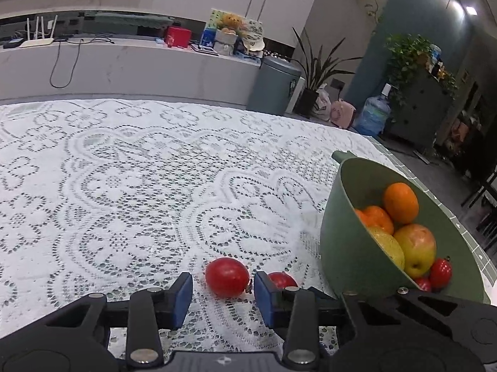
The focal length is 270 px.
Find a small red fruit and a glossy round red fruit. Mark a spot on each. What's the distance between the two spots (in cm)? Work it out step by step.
Small red fruit: at (440, 272), depth ~ 21.3 cm
Glossy round red fruit: at (227, 276), depth ~ 18.0 cm
Gap across the image ~ 23.1 cm
Depth gap = 21.3 - 18.0 = 3.3 cm
Total distance = sqrt(gap across the image**2 + depth gap**2) = sqrt(23.1**2 + 3.3**2) = 23.3 cm
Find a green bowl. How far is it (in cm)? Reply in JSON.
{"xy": [355, 264], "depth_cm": 17.2}
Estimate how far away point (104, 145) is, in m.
0.28
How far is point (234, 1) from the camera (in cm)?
137.9
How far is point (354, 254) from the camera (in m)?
0.17
